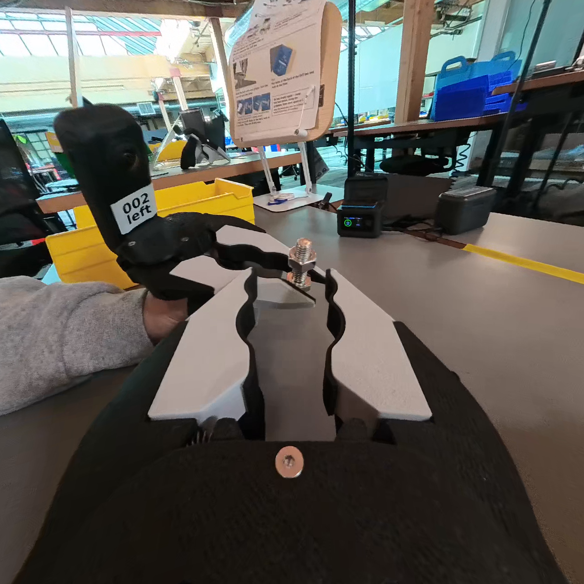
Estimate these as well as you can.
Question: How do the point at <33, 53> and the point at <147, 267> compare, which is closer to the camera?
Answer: point at <147, 267>

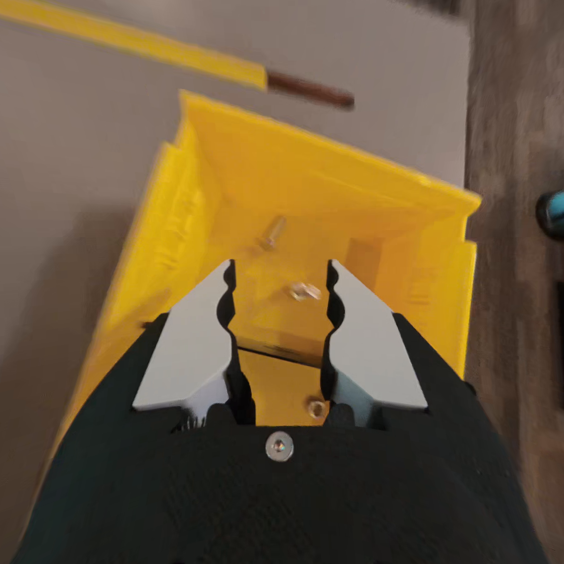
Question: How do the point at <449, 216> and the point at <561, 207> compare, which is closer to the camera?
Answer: point at <449, 216>

